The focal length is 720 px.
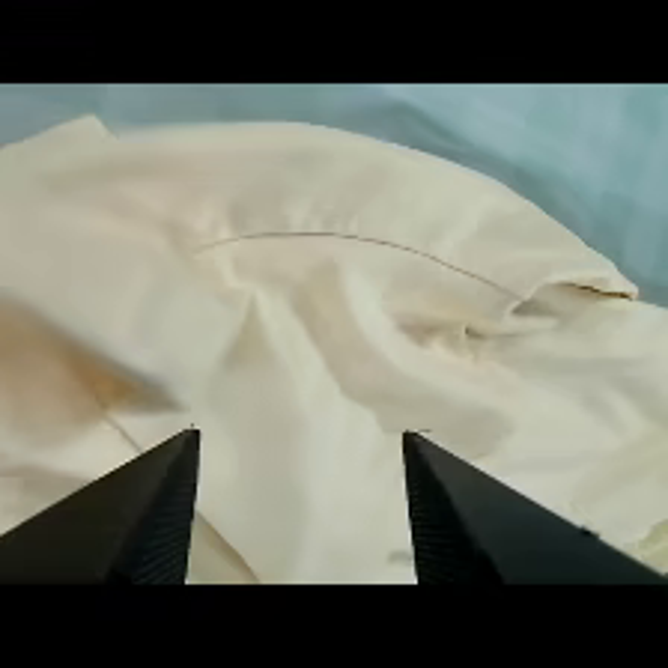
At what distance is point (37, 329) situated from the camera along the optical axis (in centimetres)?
21.8

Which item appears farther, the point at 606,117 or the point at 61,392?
the point at 606,117

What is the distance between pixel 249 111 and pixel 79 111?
0.06 m

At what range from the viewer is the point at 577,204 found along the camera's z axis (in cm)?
36.3

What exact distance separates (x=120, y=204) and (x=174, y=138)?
0.03m

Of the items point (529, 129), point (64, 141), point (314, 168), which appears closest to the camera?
point (64, 141)

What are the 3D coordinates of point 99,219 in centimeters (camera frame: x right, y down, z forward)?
(-6.5, -3.9, 22.1)

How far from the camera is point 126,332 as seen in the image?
0.772 ft

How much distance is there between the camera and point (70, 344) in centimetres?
22.5

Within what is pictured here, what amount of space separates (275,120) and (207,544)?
0.16 meters

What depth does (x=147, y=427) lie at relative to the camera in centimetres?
24.9

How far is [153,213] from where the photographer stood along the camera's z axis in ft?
0.76

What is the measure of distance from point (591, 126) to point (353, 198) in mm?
153

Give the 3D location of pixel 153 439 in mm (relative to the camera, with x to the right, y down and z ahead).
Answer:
(-55, 33, 251)

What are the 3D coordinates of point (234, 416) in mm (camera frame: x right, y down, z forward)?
(-29, 27, 271)

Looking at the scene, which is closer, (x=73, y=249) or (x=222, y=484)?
(x=73, y=249)

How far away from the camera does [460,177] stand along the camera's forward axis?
306mm

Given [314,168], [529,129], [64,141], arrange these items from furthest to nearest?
[529,129], [314,168], [64,141]

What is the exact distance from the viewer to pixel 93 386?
9.21 inches

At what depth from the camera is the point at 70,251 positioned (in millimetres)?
218

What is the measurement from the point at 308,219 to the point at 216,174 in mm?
42

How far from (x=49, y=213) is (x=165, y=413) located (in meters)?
0.08
